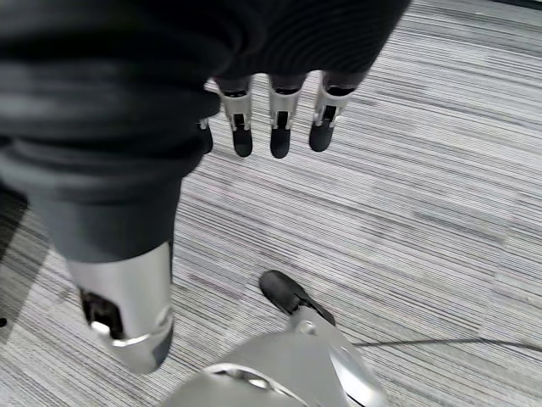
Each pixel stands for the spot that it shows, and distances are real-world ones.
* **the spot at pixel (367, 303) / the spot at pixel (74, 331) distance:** 68.9cm
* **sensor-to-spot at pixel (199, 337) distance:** 59.8cm
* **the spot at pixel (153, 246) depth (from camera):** 6.5cm
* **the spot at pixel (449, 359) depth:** 50.5cm
